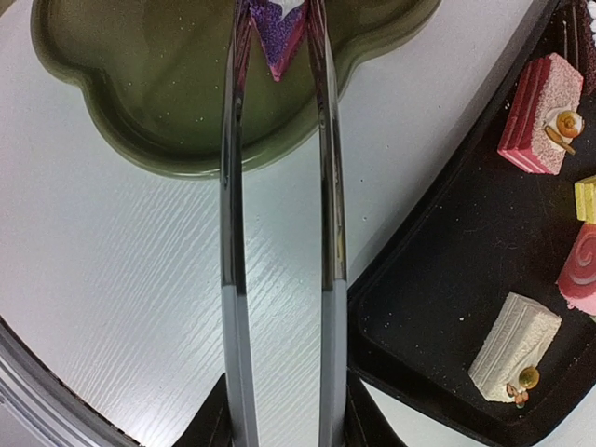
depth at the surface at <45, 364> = 8 inches
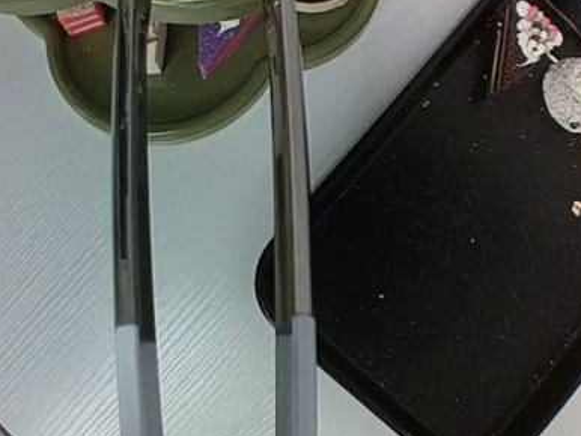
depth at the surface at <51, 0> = 8 inches
